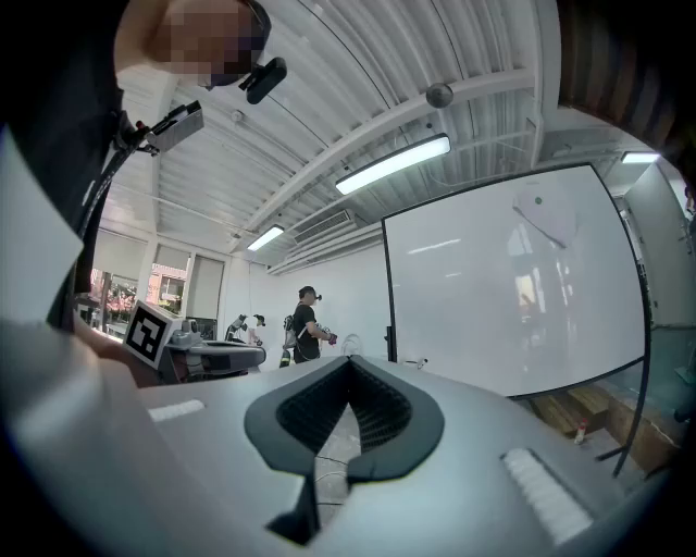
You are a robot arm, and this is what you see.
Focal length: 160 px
The camera is separated from the surface at (250, 233) by 2.7 m.
The z-distance from the camera to the surface at (276, 318) is 4.4 m.
The surface at (213, 310) appears at a camera distance of 3.3 m.
Looking through the camera, the surface at (439, 139) is about 1.0 m away.
Comparing the surface at (323, 244) and the surface at (324, 337), the more distant object is the surface at (323, 244).
Measured point to point, the surface at (276, 318) and the surface at (439, 139) are 5.0 m apart.
A string stretched from the surface at (225, 273) to the surface at (324, 337) would measure 3.5 m.
